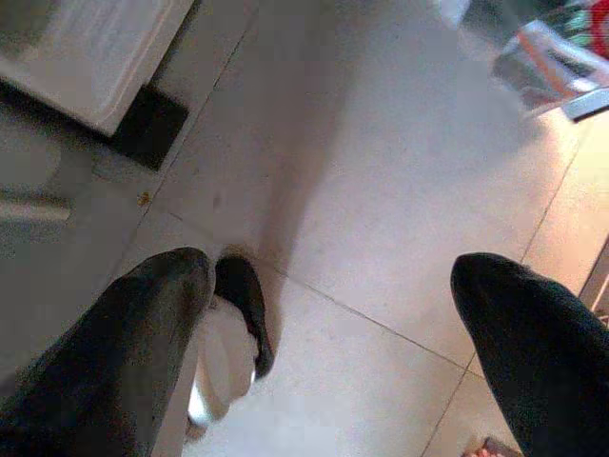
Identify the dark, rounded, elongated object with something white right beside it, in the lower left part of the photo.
It is a black shoe.
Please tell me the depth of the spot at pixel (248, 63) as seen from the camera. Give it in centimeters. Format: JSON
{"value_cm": 59.0}
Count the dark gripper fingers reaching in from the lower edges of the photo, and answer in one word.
Two
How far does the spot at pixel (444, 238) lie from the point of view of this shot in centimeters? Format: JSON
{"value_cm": 61.7}
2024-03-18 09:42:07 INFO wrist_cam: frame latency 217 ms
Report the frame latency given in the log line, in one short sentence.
The frame latency is 217 ms.
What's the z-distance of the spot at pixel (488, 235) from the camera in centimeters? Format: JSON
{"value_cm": 61.6}
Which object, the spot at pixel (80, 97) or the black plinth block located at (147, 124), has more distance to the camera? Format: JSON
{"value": "black plinth block located at (147, 124)"}
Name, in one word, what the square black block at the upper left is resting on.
Floor
